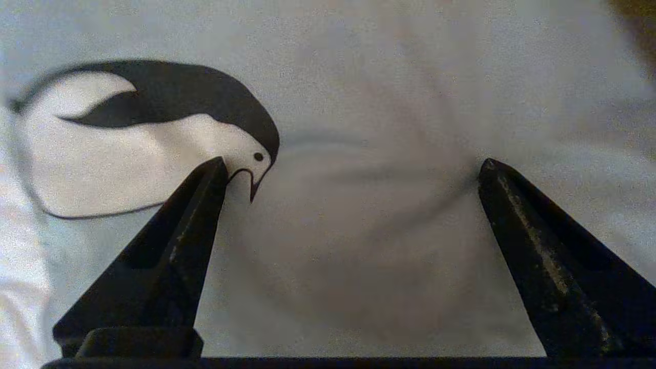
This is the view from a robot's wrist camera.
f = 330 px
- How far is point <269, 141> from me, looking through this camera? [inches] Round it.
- around 5 in
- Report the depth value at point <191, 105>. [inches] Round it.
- around 5 in
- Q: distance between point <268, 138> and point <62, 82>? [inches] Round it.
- around 3 in
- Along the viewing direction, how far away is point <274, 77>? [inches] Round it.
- around 5 in
